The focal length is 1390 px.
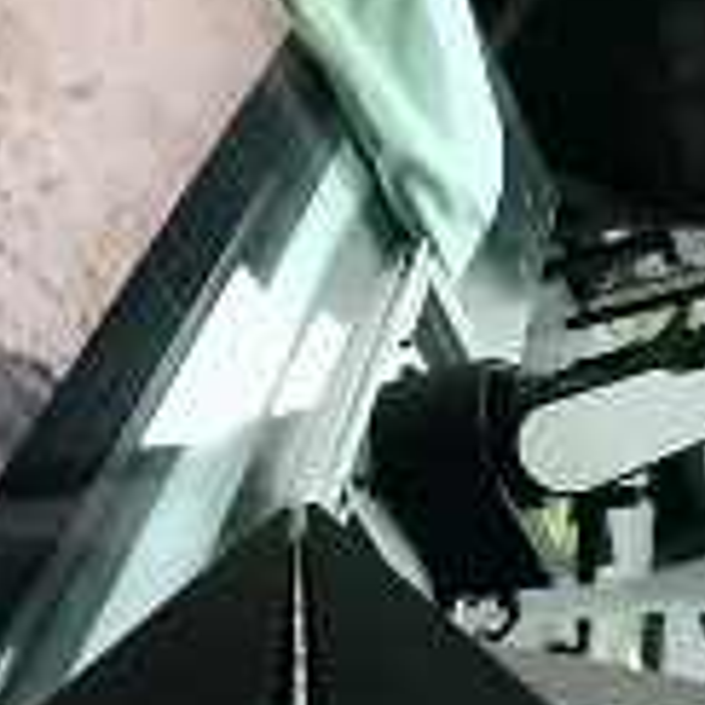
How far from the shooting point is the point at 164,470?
0.64 m

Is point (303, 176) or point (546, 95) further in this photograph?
point (546, 95)

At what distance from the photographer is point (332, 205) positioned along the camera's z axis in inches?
33.76

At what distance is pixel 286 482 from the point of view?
2.397 ft

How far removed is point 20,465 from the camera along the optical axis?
552 mm

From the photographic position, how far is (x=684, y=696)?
562 millimetres

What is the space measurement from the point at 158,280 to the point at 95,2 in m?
0.14

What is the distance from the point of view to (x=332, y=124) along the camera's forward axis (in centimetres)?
88.1

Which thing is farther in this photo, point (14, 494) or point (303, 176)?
point (303, 176)

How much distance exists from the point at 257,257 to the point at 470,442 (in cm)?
15.5

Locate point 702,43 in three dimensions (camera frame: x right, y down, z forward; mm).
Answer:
(422, -374, 1693)

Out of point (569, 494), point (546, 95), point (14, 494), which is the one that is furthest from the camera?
point (546, 95)

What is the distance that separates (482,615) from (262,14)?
38.4cm

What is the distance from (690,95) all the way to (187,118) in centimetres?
115.0

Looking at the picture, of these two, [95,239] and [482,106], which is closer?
[95,239]

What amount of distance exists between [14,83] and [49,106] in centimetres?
2.3

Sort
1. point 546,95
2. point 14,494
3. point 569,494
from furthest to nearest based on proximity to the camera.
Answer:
point 546,95, point 569,494, point 14,494

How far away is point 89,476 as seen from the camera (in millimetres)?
590

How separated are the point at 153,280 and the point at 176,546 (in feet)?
0.42

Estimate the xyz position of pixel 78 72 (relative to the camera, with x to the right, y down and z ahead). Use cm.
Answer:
(-12.8, -13.1, 64.0)

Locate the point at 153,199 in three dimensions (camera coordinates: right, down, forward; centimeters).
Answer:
(-9.7, -7.5, 67.6)

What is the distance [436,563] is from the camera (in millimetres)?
813

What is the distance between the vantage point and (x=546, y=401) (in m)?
0.75
